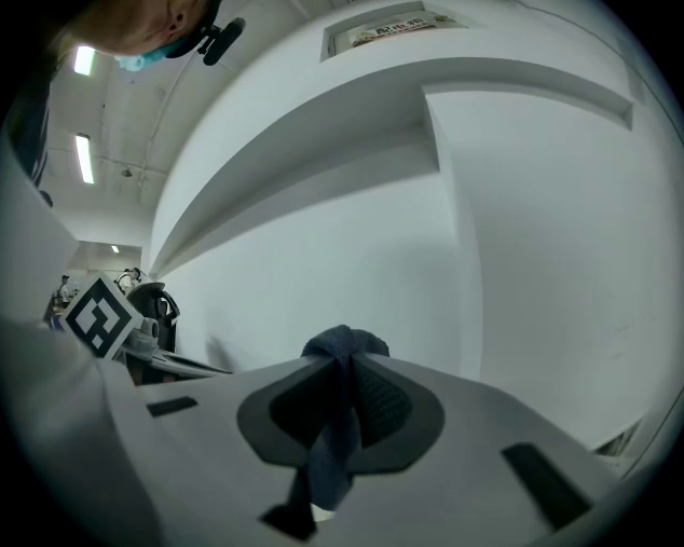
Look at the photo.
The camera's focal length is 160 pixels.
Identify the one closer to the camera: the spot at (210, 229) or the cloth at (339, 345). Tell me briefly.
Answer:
Closer: the cloth at (339, 345)
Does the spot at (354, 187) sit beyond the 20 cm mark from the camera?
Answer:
Yes.
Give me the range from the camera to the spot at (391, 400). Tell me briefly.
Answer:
Roughly 6.5 cm from the viewpoint.
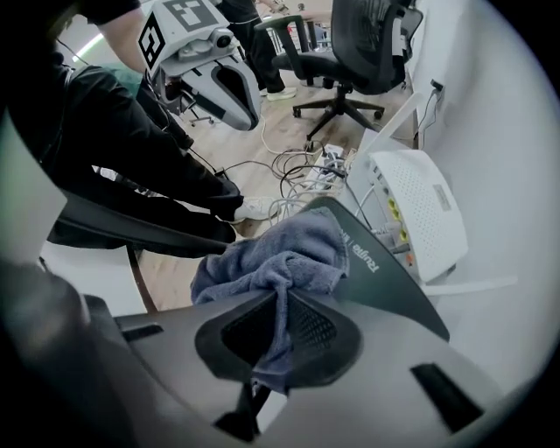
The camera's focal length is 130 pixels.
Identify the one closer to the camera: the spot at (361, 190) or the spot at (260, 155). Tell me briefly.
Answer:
Closer: the spot at (361, 190)
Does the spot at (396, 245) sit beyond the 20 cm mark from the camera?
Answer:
No.
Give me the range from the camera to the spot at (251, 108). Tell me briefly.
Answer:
Roughly 13.0 cm from the viewpoint.
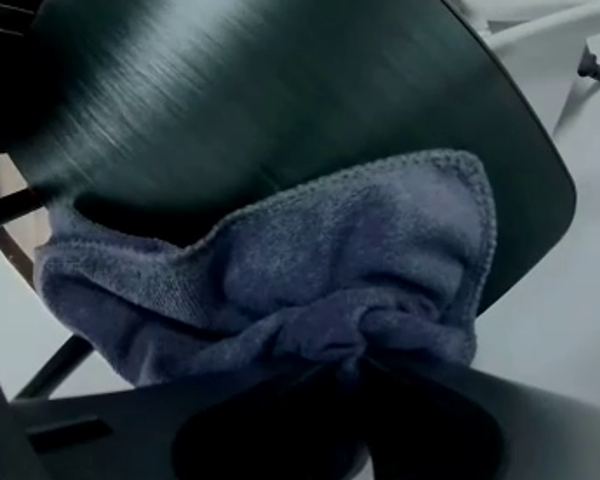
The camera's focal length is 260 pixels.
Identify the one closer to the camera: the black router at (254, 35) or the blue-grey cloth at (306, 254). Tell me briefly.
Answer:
Closer: the black router
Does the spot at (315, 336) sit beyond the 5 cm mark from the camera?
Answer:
Yes.
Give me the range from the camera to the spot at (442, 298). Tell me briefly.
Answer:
Roughly 9.6 cm from the viewpoint.
